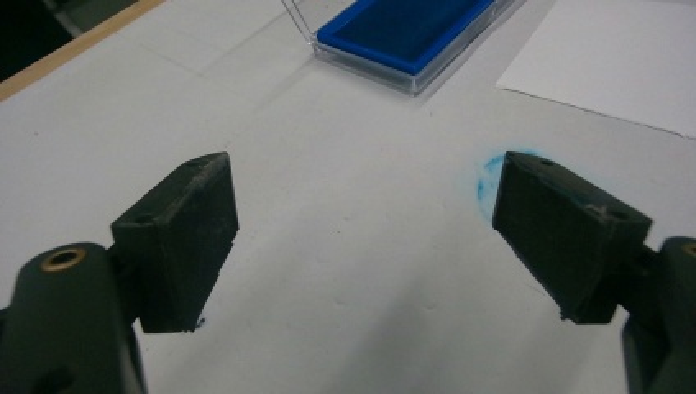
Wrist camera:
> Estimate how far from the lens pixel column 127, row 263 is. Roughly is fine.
7 centimetres.
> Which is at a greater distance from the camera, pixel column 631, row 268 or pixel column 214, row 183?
Pixel column 214, row 183.
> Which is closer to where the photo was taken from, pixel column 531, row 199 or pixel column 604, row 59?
Pixel column 531, row 199.
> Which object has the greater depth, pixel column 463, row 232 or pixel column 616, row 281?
Pixel column 463, row 232.
